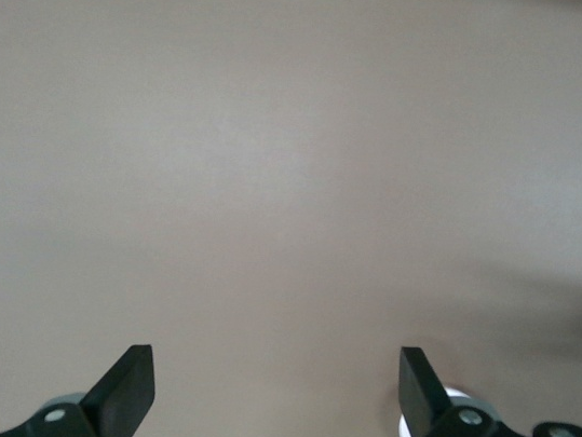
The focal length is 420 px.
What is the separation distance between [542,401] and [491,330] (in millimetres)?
128

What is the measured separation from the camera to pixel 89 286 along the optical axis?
0.72 meters

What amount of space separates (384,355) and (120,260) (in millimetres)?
456

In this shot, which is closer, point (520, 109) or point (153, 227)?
point (520, 109)

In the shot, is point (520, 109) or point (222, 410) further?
point (222, 410)

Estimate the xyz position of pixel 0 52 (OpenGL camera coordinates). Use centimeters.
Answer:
(-49.5, 28.4, -71.9)

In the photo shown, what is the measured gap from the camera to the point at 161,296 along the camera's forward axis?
2.282 feet

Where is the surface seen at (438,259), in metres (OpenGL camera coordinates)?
(0.222, -0.062, -0.622)

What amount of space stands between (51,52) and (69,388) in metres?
0.57

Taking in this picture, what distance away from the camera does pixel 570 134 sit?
58.2 cm

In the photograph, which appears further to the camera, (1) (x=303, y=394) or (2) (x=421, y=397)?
(1) (x=303, y=394)

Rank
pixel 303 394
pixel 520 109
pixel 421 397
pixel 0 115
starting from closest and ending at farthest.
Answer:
1. pixel 421 397
2. pixel 520 109
3. pixel 303 394
4. pixel 0 115

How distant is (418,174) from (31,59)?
666mm

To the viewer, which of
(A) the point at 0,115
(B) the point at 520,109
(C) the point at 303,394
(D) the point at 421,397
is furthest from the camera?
(A) the point at 0,115

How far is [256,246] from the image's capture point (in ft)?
2.18

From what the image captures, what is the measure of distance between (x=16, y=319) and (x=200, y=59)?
0.55 m

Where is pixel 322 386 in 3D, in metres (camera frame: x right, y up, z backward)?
(0.050, -0.266, -0.660)

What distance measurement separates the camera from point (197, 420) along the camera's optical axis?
0.70 m

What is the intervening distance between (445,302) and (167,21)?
0.62m

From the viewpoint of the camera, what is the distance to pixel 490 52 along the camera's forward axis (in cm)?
59.4

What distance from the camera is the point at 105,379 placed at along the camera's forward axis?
4.96 inches

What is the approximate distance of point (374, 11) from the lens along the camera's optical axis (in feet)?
2.02

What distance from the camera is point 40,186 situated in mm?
720
